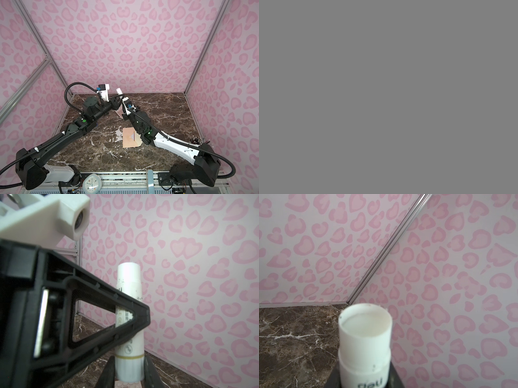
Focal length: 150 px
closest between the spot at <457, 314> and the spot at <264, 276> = spot at <264, 276>
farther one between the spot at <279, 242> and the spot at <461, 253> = spot at <461, 253>
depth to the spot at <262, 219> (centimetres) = 33
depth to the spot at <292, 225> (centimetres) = 40
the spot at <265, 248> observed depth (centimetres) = 38
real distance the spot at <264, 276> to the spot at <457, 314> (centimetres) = 73
